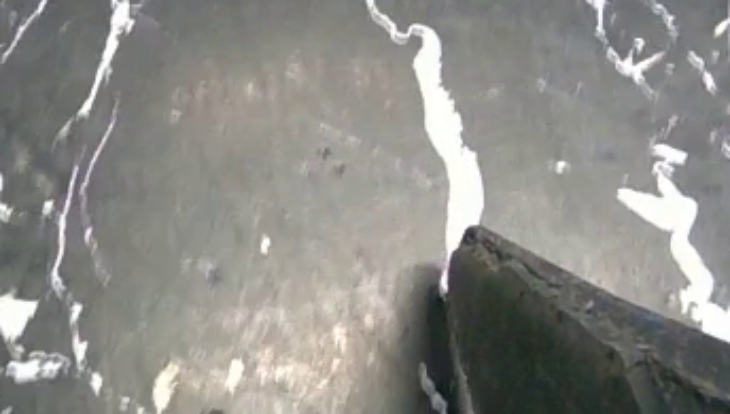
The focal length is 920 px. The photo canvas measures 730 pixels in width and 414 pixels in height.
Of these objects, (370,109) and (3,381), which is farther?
(370,109)

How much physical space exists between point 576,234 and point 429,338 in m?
0.033

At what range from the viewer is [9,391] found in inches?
5.59

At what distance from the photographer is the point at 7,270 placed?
0.484 ft

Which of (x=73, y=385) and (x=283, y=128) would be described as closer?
(x=73, y=385)

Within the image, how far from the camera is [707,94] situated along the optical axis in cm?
18.5

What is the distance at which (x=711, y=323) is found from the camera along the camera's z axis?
171 millimetres

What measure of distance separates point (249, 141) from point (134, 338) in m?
0.040

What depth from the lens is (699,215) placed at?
17.7 centimetres

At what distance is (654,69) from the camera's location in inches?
7.28

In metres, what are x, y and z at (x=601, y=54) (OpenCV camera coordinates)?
(0.044, -0.029, 0.183)

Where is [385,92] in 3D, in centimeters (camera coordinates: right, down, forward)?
(0.3, -2.1, 17.2)

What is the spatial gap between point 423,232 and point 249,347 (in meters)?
0.036

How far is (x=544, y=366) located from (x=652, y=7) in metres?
0.097

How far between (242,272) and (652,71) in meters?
0.088

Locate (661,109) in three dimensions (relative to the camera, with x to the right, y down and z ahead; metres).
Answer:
(0.054, -0.019, 0.182)

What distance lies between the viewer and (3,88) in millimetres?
157

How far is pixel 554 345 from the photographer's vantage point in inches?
4.55

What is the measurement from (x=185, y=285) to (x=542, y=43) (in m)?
0.082

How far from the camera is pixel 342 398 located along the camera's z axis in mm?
153
